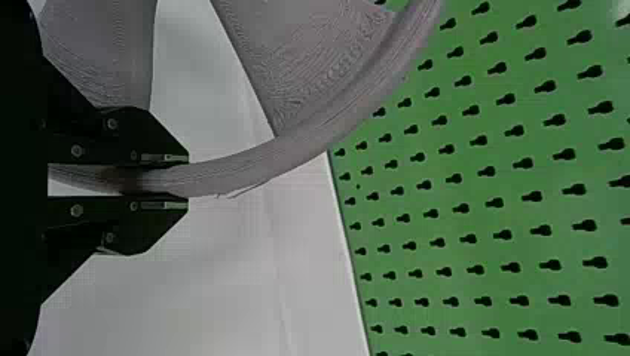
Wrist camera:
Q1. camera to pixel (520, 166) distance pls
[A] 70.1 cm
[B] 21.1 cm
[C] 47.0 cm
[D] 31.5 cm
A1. [C]

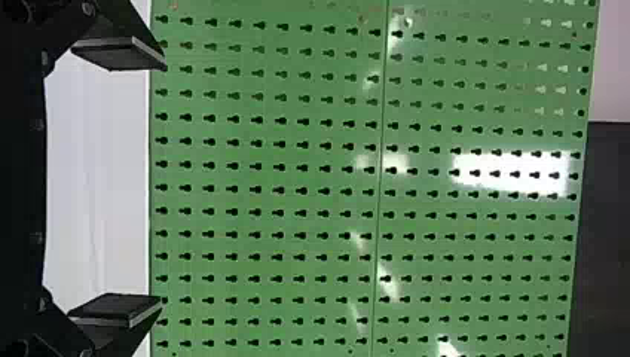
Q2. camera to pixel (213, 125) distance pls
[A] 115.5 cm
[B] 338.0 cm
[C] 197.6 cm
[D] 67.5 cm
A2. [D]

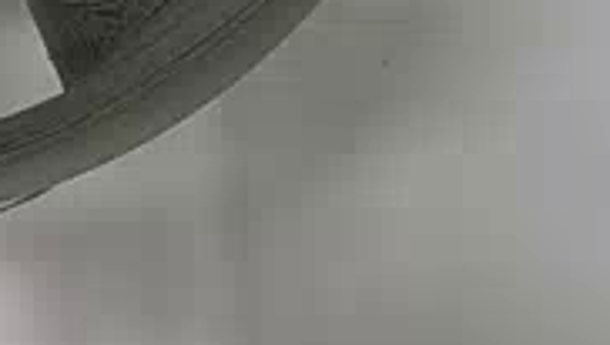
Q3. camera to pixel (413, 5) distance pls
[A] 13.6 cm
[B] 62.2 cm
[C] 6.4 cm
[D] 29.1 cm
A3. [D]

